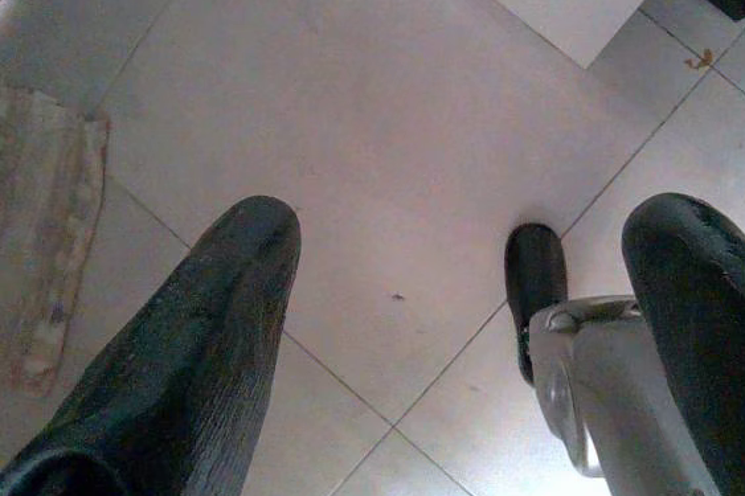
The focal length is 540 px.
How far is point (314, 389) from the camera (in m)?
0.68
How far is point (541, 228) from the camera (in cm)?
61.9
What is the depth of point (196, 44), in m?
0.68
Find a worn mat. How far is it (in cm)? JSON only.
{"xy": [46, 233], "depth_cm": 70.9}
